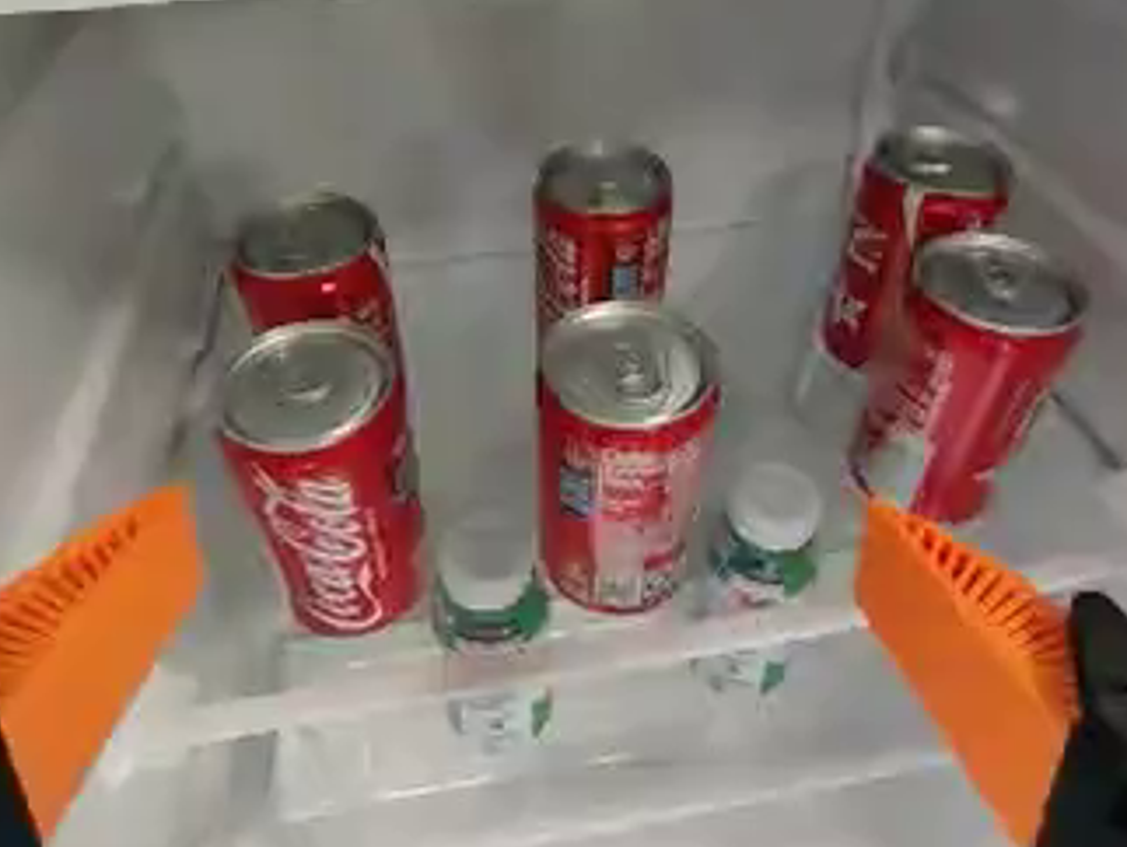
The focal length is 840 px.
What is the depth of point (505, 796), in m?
0.429
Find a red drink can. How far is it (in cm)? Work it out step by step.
Location: (936, 183)
Opposite edges: (827, 303), (971, 141)
Size in the image = √((971 − 827)² + (303 − 141)²) = 217 px
Real size ≈ 9.0 cm
Distance = focal length × real size ÷ size in the image = 840 × 9.0 ÷ 217 = 34.8 cm
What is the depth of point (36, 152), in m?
0.255
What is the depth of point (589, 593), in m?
0.295
